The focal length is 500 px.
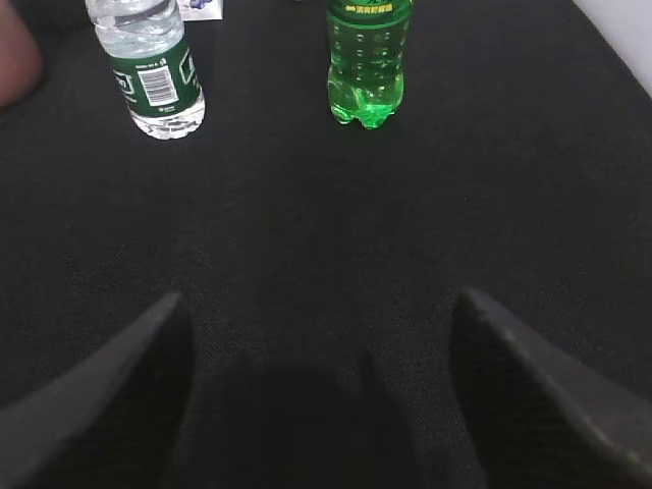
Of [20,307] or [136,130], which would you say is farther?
[136,130]

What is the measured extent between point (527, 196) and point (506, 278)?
0.08 meters

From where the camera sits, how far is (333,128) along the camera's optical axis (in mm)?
420

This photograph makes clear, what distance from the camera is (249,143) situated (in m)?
0.41

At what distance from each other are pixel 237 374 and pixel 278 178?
15.4 centimetres

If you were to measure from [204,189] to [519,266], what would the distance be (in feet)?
0.76

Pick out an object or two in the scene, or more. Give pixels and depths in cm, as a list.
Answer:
- green bottle [369, 60]: 37.0 cm

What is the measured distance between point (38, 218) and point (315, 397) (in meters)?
0.23

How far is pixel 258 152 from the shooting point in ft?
1.32

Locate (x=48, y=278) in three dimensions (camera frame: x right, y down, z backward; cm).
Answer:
(-18.2, 3.4, -32.8)

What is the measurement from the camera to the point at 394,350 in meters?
0.30

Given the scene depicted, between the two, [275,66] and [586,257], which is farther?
[275,66]

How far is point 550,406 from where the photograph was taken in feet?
0.26

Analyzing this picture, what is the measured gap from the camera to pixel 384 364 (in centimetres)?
29.6

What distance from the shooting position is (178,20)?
339 millimetres

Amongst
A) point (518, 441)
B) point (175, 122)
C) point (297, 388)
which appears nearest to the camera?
point (518, 441)

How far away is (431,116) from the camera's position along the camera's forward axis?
0.43m

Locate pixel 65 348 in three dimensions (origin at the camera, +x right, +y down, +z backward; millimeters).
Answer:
(-155, 73, -298)
